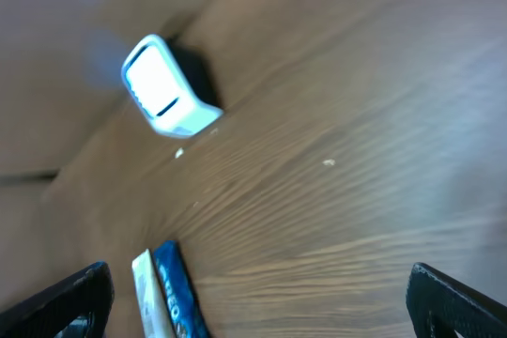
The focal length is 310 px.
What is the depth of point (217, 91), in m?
0.44
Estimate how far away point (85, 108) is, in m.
0.64
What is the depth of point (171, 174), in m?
0.52
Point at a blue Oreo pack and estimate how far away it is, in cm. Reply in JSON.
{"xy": [180, 314], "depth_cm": 47.1}
